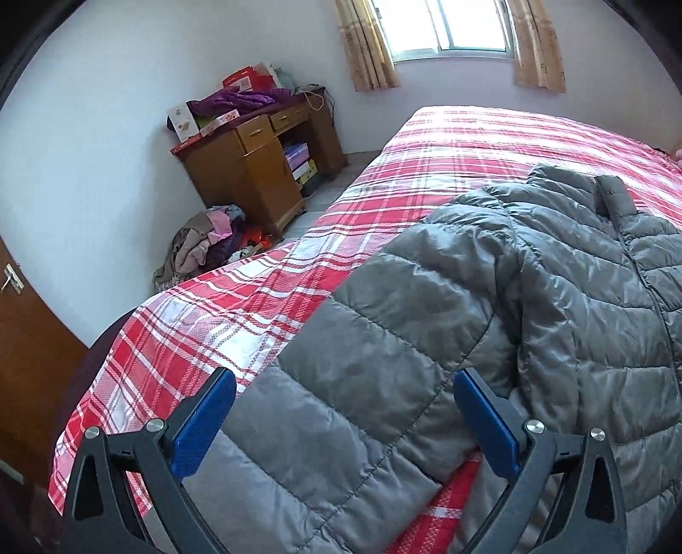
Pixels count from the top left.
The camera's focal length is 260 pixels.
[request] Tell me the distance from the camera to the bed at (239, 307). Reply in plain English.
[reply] The bed at (239, 307) sits about 29.1 cm away.
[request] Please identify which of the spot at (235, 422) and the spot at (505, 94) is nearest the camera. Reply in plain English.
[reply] It's the spot at (235, 422).
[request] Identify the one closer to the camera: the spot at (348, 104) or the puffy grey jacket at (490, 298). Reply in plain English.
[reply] Closer: the puffy grey jacket at (490, 298)
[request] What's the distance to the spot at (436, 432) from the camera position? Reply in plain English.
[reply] I'd estimate 13.6 cm.
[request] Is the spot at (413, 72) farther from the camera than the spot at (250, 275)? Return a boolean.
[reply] true
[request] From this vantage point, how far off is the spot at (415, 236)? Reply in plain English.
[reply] The depth is 23.3 cm.
